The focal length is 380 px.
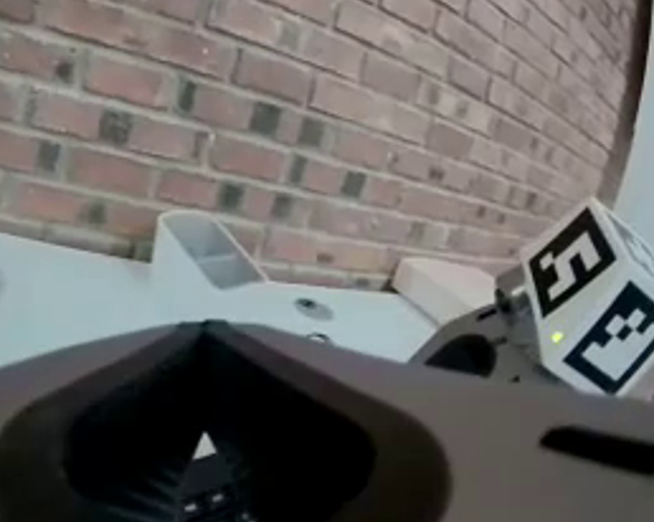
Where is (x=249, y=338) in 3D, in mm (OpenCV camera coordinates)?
(-20, 21, 104)

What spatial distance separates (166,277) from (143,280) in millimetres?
52

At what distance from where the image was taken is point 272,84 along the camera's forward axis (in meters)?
0.465

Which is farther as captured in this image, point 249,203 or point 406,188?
point 406,188

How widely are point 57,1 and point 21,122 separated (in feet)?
0.503

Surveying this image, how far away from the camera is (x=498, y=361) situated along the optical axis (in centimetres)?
28.0

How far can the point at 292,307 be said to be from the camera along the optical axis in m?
0.542

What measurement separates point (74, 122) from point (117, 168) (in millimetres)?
80

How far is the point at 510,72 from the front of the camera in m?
0.709

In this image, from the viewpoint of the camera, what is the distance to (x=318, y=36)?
18.36 inches

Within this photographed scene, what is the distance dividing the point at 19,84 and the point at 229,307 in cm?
34.9

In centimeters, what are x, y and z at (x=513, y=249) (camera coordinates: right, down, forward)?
(45.0, -1.1, 96.2)

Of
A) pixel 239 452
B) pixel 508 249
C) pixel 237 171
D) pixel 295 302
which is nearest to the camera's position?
pixel 239 452

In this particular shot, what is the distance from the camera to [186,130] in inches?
17.08

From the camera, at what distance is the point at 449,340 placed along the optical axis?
303 mm

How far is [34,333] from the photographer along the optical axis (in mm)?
274

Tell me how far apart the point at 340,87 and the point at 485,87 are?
0.331 meters

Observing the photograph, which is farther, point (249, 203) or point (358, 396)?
point (249, 203)

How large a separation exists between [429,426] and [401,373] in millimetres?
20

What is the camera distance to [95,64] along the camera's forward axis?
1.099 feet

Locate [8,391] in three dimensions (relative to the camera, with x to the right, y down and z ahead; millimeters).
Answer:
(-57, 30, 59)

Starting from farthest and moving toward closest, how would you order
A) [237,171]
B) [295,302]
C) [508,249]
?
[508,249] → [295,302] → [237,171]
